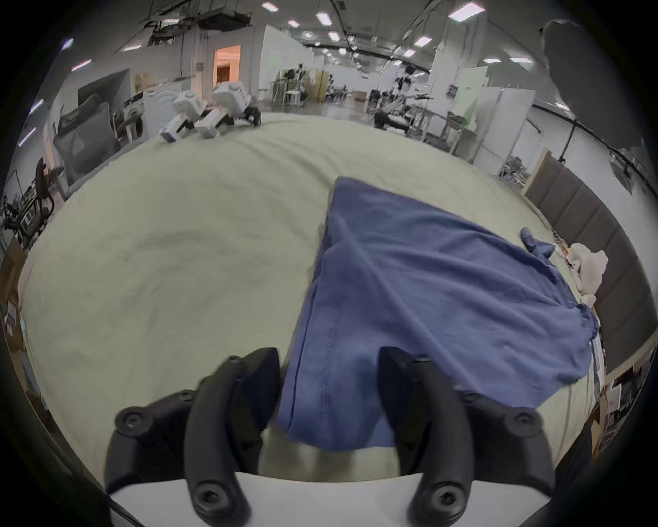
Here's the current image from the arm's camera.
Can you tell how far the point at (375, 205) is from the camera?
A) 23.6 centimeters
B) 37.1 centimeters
A
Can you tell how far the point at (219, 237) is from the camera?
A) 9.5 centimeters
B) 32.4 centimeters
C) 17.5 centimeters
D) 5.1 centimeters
C
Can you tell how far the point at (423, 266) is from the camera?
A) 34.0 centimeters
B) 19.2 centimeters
B
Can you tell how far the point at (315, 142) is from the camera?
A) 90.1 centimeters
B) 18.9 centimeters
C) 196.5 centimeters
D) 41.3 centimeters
D
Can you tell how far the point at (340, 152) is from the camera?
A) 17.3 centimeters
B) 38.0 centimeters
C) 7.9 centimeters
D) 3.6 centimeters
B
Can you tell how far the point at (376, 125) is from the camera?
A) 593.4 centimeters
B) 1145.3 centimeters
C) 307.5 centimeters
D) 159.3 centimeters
C
